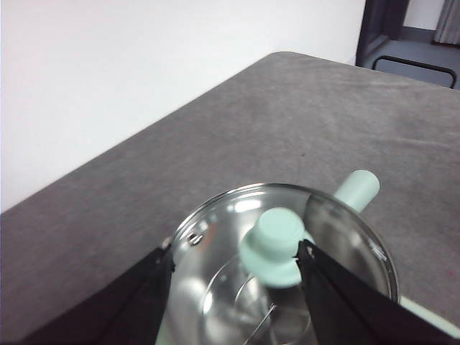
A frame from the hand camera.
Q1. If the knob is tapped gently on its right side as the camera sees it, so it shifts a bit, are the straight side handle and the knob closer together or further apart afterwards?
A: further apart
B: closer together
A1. A: further apart

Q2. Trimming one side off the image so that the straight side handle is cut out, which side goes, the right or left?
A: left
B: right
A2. B: right

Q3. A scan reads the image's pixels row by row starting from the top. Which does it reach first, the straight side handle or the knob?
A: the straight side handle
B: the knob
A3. A: the straight side handle

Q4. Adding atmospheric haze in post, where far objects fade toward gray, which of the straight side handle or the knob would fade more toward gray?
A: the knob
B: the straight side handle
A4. B: the straight side handle

